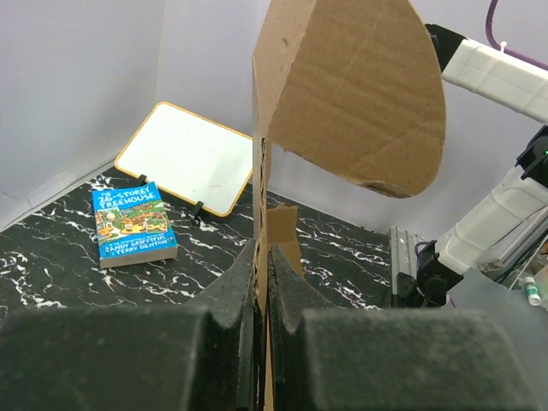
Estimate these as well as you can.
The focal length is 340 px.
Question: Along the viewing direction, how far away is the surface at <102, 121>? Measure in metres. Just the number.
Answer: 0.773

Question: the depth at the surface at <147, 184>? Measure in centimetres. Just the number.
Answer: 72.7

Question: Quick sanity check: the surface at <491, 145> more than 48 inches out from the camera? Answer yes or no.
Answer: no

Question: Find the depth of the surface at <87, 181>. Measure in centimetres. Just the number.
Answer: 74.3

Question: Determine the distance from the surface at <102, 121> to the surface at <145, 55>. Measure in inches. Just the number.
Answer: 8.0

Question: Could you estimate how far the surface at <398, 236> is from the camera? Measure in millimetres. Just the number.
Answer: 895

